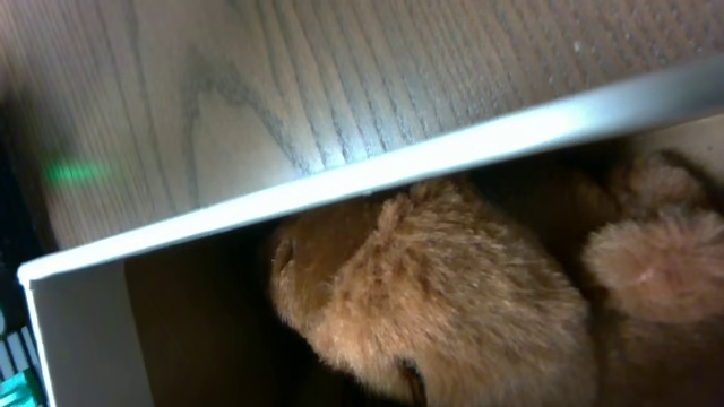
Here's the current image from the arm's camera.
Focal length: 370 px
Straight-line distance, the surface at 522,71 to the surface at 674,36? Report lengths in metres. Roughly 0.038 metres.
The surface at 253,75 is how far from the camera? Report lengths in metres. 0.155 metres or so.
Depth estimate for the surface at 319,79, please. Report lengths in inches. The surface at 319,79 sits about 5.6 inches away.
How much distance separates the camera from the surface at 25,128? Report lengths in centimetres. Estimated at 23.1 centimetres.
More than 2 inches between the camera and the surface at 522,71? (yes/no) Yes.
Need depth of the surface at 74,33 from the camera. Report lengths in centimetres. About 20.1 centimetres.
